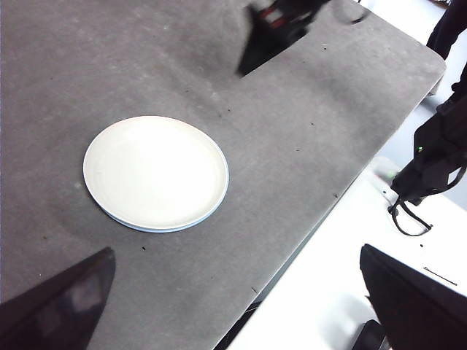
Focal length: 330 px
What is the projected distance from the fingertips to the round cream matte plate @ 156,173 along the approach direction, in centimeters? Number only.
=> 37.6
Which way should I jog the tool to line it up with the round cream matte plate @ 156,173, left or right?
=> left
